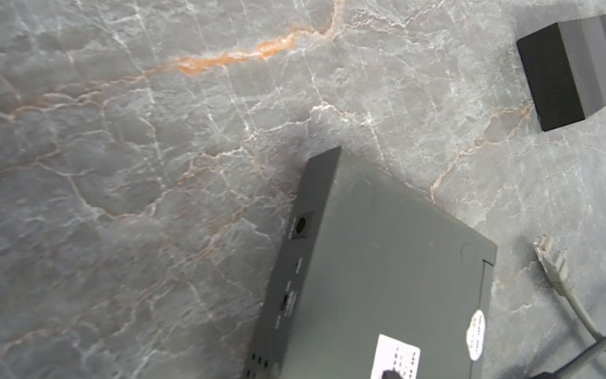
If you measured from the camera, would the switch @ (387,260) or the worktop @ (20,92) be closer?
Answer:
The worktop
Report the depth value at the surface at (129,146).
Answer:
Approx. 0.121 metres
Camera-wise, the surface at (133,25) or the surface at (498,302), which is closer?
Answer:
The surface at (133,25)
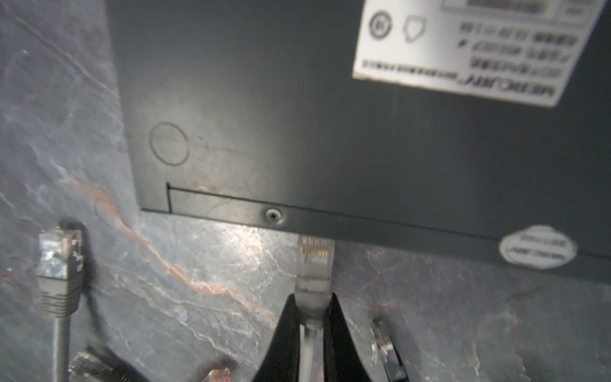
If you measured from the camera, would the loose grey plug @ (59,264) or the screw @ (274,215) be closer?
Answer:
The screw
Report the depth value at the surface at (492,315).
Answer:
Approx. 0.099 metres
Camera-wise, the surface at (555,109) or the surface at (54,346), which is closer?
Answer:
The surface at (555,109)
